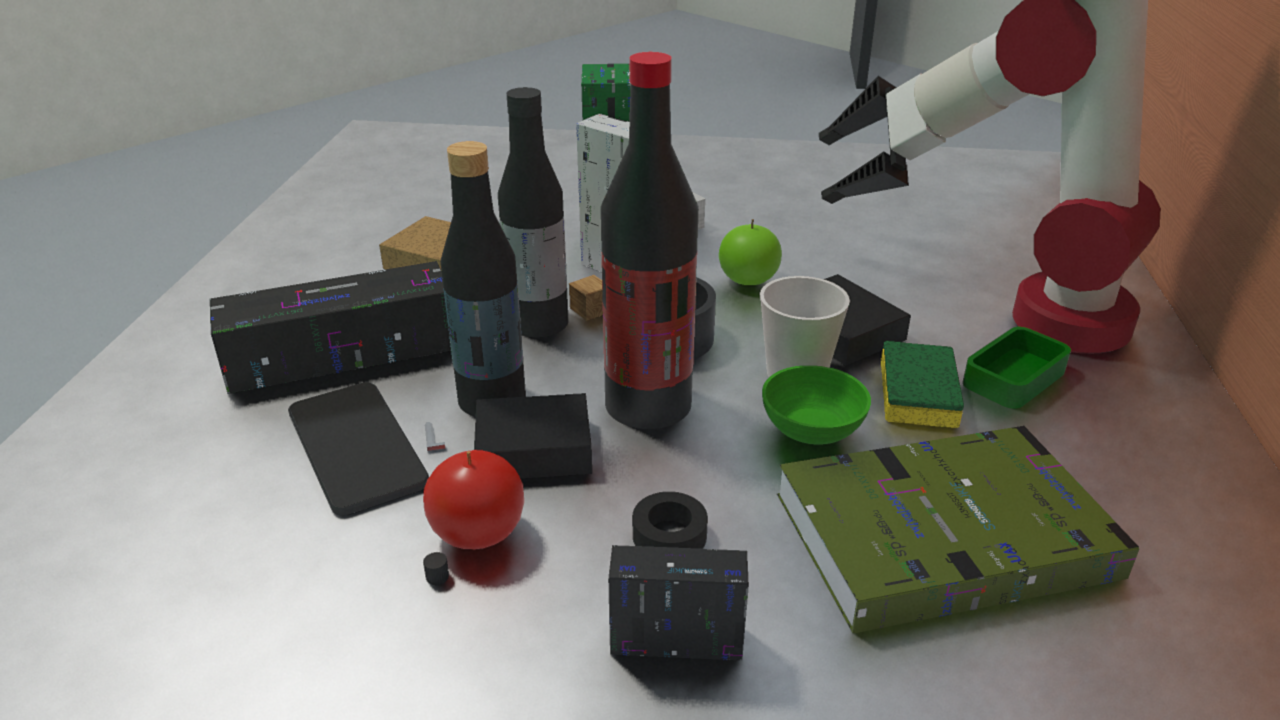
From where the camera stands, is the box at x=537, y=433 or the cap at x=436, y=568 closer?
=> The cap.
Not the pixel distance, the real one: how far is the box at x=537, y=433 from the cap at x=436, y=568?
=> 14.7 centimetres.
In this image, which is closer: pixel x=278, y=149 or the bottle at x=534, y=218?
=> The bottle at x=534, y=218.
